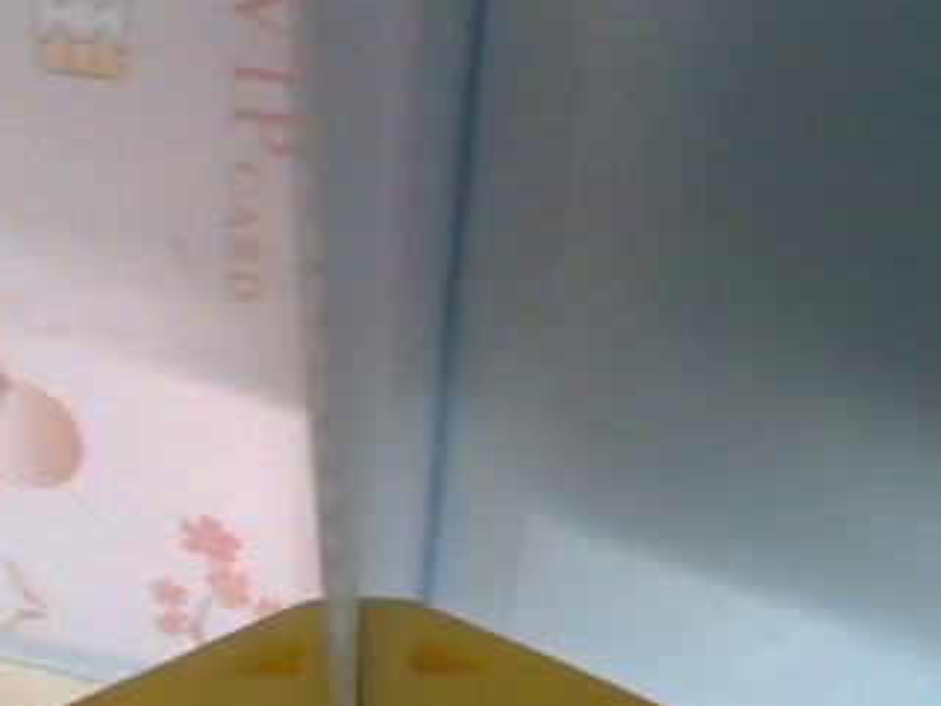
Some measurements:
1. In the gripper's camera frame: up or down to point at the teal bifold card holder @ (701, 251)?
Up
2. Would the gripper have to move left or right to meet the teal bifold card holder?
Right
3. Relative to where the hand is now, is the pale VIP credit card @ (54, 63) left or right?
Left
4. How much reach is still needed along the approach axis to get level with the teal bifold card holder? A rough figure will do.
1 in
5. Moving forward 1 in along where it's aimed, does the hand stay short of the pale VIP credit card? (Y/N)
Y
